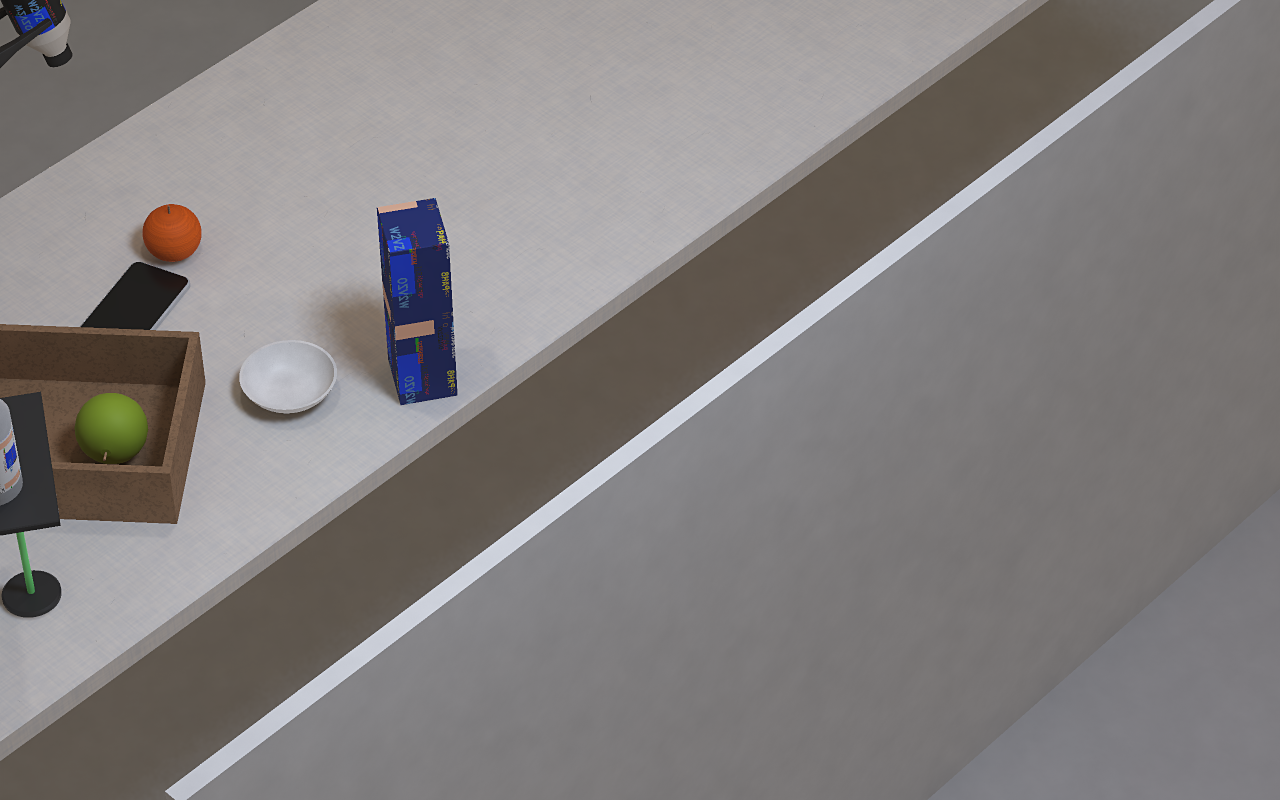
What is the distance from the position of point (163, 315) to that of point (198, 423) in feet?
0.527

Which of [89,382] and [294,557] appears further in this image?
[294,557]

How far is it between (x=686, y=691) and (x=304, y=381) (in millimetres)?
518

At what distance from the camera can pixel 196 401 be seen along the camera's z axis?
3.598 meters

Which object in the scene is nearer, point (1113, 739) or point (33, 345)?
point (33, 345)

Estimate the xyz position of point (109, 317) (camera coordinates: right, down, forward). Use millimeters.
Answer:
(-566, -88, 3706)

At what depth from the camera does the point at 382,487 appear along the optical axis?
4547mm

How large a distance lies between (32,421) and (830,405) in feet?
2.572

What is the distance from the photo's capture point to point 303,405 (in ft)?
11.772

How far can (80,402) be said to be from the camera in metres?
3.626

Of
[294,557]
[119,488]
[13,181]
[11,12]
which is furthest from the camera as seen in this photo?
[13,181]

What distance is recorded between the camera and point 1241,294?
4.108 metres

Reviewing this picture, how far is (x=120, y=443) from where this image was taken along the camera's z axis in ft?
11.548

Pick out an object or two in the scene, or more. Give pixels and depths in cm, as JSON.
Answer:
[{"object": "bowl", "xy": [288, 376], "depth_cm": 365.1}, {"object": "box", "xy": [417, 300], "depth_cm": 352.4}]

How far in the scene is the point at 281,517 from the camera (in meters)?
3.517

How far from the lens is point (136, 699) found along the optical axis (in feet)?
14.108

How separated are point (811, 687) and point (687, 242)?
503 millimetres

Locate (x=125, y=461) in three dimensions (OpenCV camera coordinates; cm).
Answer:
(-52.6, 6.3, 355.0)
